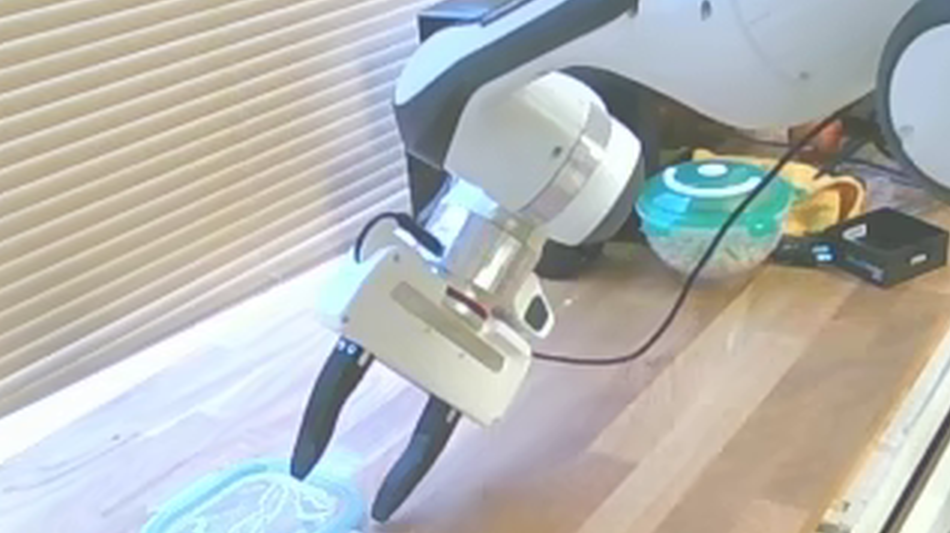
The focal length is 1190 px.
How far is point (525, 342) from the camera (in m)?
0.920
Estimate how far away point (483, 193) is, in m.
0.795
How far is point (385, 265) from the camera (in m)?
0.809
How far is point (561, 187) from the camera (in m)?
0.779
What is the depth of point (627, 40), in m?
0.644
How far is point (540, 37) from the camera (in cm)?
67.3
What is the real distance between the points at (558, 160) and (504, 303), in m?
0.142
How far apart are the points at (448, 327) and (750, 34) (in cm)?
36.2
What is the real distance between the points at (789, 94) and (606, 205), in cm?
20.2
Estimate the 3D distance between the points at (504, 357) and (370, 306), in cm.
14.8
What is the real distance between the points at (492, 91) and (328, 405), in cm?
25.4
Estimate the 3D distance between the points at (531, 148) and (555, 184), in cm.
3.0
